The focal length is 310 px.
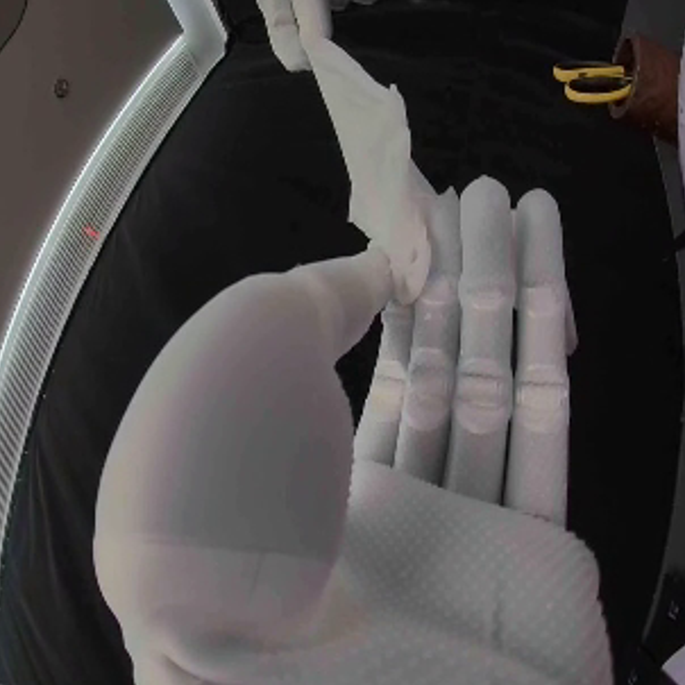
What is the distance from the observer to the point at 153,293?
883 millimetres

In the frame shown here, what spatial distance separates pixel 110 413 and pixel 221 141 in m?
0.863

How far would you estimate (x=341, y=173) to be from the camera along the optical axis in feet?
2.484

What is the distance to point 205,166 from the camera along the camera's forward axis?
3.176 ft

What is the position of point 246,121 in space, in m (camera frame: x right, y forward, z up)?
(-0.348, 0.964, 0.644)

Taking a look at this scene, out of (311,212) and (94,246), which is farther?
(94,246)

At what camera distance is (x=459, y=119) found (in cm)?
69.7

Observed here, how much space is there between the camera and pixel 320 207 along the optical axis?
2.469ft

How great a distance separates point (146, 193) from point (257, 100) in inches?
22.36

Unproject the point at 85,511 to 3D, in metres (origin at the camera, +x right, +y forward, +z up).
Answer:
(-0.838, 0.739, -0.463)

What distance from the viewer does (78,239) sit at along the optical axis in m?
0.987

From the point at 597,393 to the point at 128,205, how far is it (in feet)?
5.460

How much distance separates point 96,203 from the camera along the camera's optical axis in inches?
39.71

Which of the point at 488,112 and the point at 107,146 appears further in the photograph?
the point at 107,146

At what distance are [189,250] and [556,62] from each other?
125.4 cm

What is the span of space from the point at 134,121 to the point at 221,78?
0.427 m

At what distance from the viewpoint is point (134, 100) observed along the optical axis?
0.988 m

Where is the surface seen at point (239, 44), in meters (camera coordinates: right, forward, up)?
(-0.510, 1.192, 1.194)

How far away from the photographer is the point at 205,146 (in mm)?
1010

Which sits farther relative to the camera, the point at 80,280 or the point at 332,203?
the point at 80,280

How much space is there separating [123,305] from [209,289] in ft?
1.417
